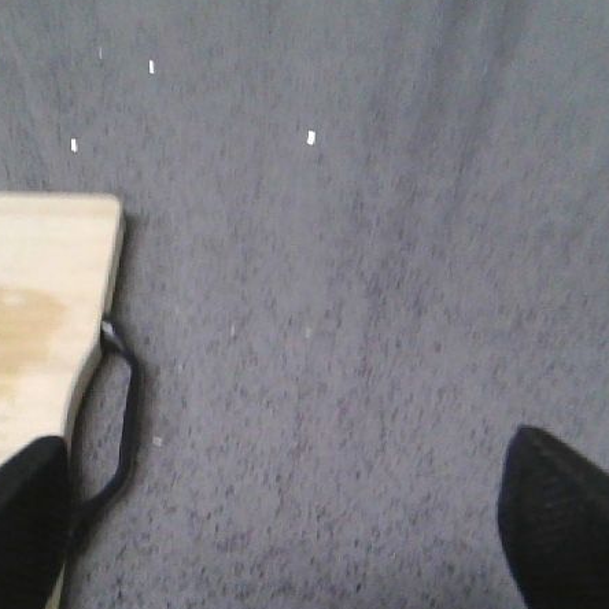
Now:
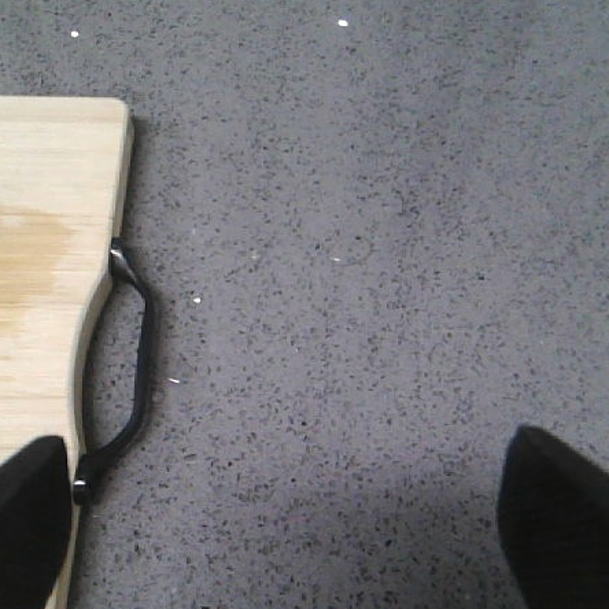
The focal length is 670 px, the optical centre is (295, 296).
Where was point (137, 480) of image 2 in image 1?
[121, 532]
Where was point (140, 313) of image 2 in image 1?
[127, 381]
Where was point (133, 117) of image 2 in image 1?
[125, 212]
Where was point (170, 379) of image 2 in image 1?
[154, 440]
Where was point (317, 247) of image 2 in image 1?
[290, 322]
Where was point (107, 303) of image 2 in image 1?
[97, 372]
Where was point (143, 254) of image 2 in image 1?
[131, 328]
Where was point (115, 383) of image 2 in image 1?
[102, 444]
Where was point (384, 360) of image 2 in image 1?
[352, 421]
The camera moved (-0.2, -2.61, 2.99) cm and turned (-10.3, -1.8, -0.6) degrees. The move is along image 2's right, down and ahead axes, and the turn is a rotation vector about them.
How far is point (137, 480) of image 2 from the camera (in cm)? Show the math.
Same point in image 1: (121, 532)
Lens distortion: small
Without the rotation = (121, 532) rotated by (10.3, 1.8, 0.6) degrees = (149, 401)
Disparity in y = 401 - 480 = -79 px
Pixels from centre = 401 - 296 = 105 px
Depth = (focal length * move down - pixels from centre * move ahead) / disparity = (670 * (-2.61) - 105 * 2.99) / (-79) = (-1748.7 - 313.95) / (-79) = -2062.65 / (-79) = 26.1 cm
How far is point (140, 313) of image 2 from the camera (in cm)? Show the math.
Same point in image 1: (127, 381)
Lens distortion: small
Without the rotation = (127, 381) rotated by (10.3, 1.8, 0.6) degrees = (150, 258)
Disparity in y = 258 - 313 = -55 px
Pixels from centre = 258 - 296 = -38 px
Depth = (focal length * move down - pixels from centre * move ahead) / disparity = (670 * (-2.61) - (-38) * 2.99) / (-55) = (-1748.7 - (-113.62)) / (-55) = -1635.08 / (-55) = 29.7 cm
